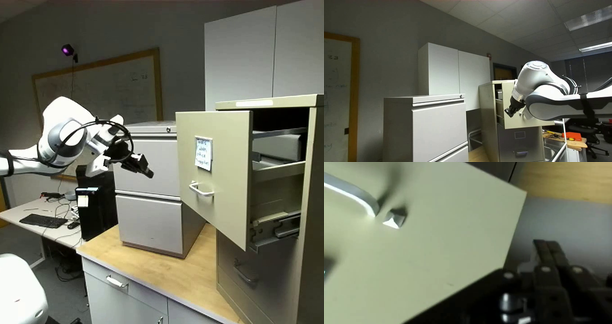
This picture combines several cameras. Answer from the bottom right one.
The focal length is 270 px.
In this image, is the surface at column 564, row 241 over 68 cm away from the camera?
Yes
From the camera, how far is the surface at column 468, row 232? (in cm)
27.5 cm
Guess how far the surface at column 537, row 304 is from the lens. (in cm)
9.3 cm
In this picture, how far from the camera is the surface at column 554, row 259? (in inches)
5.4 in
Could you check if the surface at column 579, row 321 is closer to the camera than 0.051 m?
No
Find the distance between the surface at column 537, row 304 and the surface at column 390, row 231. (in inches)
7.7 in
